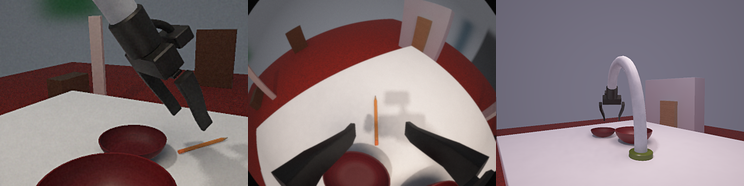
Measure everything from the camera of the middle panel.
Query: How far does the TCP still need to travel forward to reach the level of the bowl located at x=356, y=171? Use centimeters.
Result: Estimated 0.7 centimeters.
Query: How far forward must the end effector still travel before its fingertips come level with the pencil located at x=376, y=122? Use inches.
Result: Around 2.8 inches to go.
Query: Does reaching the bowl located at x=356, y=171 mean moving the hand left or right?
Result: Looks like left.
